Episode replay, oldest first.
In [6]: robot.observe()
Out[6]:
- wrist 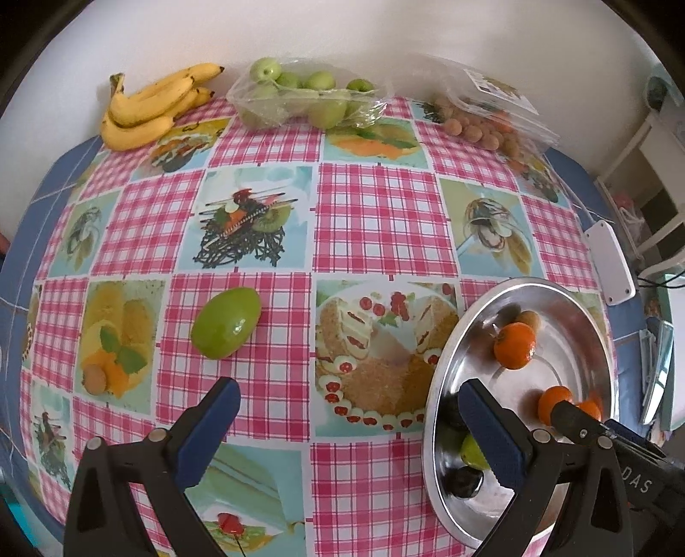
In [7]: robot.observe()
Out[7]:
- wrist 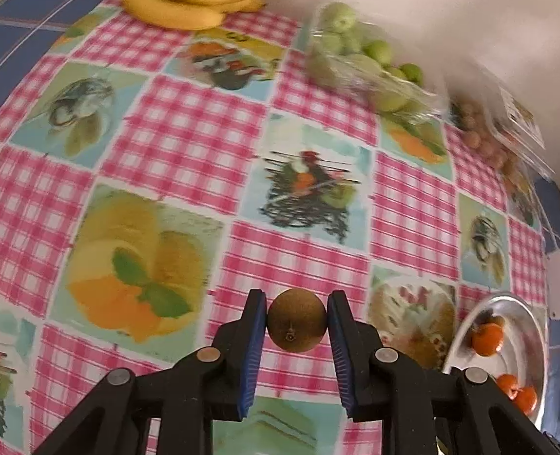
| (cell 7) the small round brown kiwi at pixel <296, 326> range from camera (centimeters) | 11.4 |
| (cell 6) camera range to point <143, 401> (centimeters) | 15.1 |
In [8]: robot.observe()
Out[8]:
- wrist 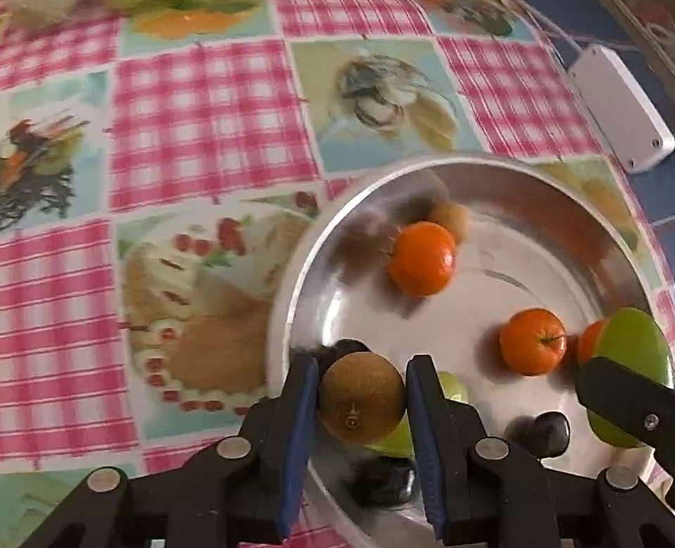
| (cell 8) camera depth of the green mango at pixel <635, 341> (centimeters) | 13.4 |
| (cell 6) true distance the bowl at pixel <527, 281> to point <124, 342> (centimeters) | 34.3 |
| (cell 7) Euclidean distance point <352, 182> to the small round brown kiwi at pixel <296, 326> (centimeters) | 19.7 |
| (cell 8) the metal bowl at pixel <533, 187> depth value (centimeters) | 23.8 |
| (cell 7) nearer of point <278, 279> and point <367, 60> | point <278, 279> |
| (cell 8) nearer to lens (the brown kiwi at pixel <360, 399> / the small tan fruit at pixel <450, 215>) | brown kiwi |
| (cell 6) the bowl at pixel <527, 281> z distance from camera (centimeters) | 17.9 |
